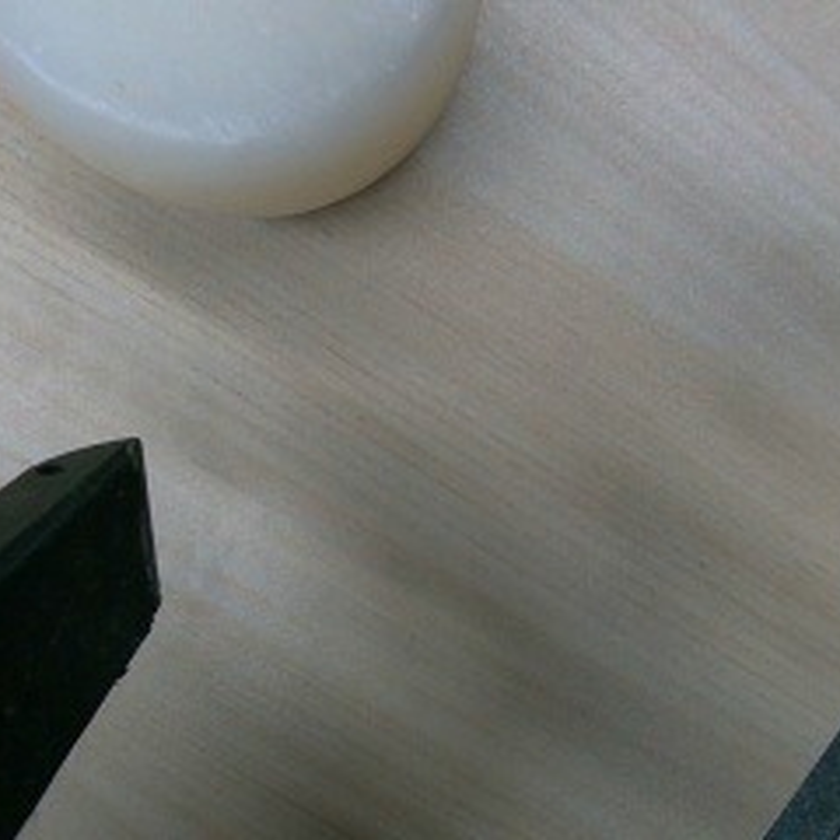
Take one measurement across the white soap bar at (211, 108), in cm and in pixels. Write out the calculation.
Actual size: about 5.2 cm
Edges: (19, 108), (442, 108)
Size in pixels = 442 - 19 = 423 px
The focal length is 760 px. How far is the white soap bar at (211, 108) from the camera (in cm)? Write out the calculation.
Distance from the camera = focal length * actual size / size in pixels = 760 * 5.2 / 423 = 9.3 cm
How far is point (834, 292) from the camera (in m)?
0.129
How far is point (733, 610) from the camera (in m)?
0.135
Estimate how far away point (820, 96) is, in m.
0.125
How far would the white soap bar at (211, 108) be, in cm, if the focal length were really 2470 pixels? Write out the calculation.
Distance from the camera = focal length * actual size / size in pixels = 2470 * 5.2 / 423 = 30.4 cm
